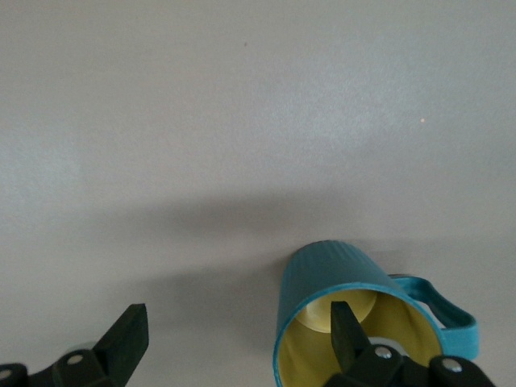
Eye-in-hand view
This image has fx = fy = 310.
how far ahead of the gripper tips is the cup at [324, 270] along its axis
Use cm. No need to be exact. about 1 cm
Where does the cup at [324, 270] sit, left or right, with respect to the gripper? right
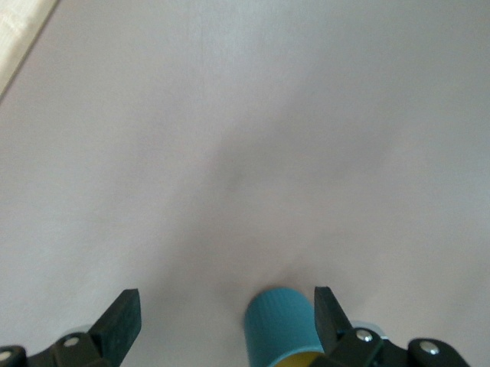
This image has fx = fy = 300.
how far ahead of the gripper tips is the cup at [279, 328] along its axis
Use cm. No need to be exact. about 6 cm
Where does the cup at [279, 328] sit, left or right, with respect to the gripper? right
